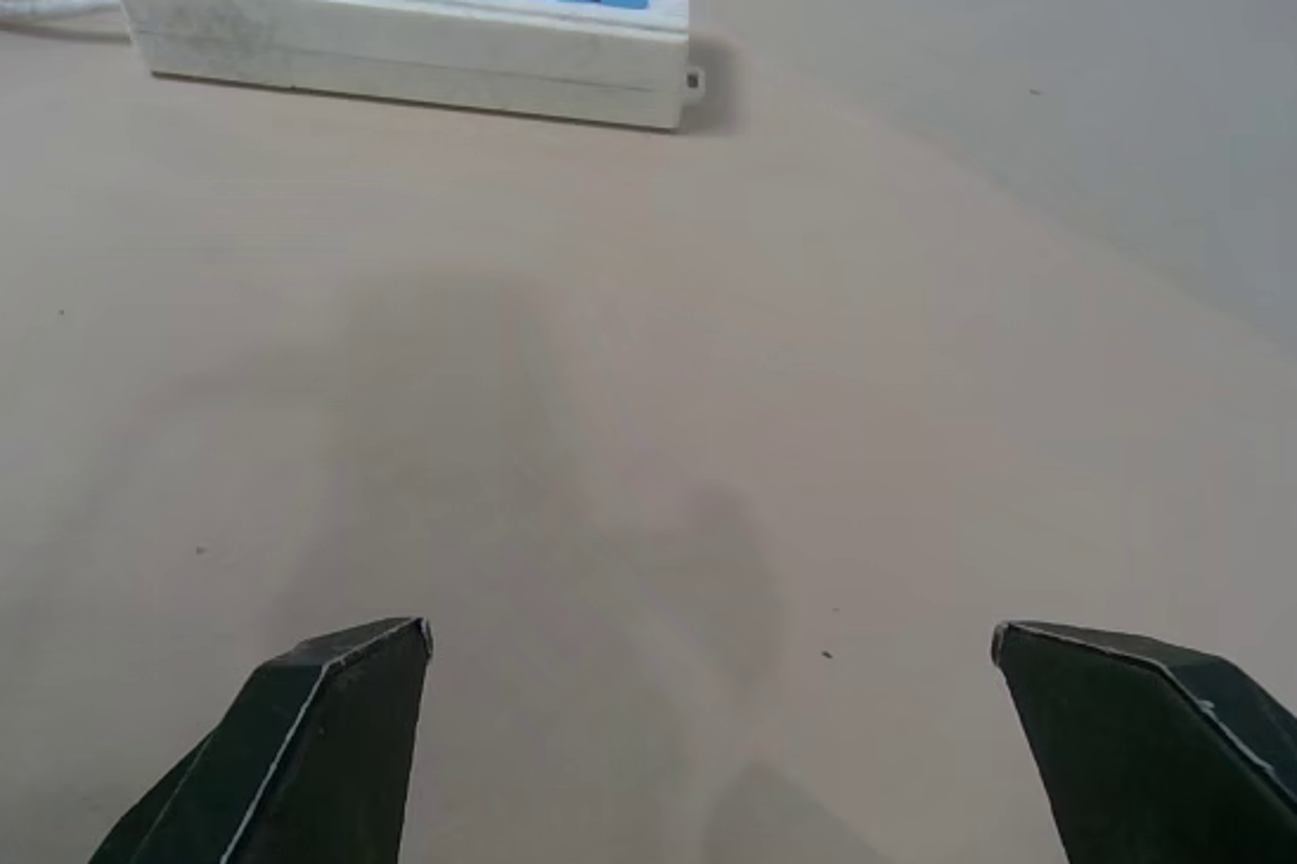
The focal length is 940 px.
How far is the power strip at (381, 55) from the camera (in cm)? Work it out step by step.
Real size: about 16.4 cm
Edge pixels: (143, 55), (687, 55)
Apparent size = 687 - 143 = 544 px
Distance = focal length * real size / apparent size = 940 * 16.4 / 544 = 28.3 cm
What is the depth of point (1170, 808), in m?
0.07
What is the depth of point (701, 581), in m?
0.21
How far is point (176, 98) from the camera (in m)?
0.28
